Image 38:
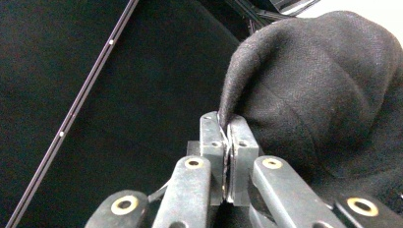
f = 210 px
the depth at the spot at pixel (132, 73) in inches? 49.7 inches.
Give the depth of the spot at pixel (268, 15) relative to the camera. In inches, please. 57.8 inches.
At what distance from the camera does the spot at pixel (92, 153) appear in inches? 46.8 inches.
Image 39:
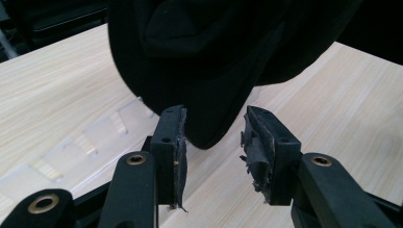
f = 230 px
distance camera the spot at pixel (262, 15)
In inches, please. 5.2 inches.
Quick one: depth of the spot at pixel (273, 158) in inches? 3.1 inches.
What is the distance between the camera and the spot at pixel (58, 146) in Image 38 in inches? 42.3 inches.
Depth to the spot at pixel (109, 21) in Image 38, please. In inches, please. 46.0 inches.
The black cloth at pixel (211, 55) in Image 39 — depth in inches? 6.4 inches.
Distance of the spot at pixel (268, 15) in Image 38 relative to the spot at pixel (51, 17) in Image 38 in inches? 50.7 inches.
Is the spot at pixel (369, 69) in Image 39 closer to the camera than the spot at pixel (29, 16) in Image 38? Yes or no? Yes.
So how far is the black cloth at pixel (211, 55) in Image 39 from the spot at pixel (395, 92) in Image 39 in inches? 14.5 inches.
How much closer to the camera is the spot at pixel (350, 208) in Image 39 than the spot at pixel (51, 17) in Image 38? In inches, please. 38.9 inches.
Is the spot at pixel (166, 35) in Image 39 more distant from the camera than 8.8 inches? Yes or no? No.
